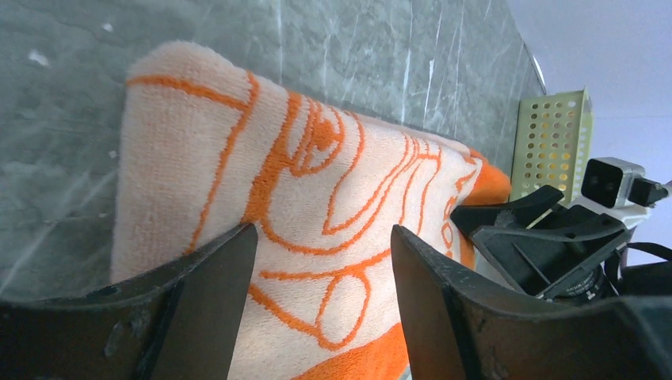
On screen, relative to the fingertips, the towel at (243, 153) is higher.
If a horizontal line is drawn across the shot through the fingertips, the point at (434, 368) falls below it.
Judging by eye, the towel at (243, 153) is 13.2 cm from the camera.
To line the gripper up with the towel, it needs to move 2.9 cm to the left.
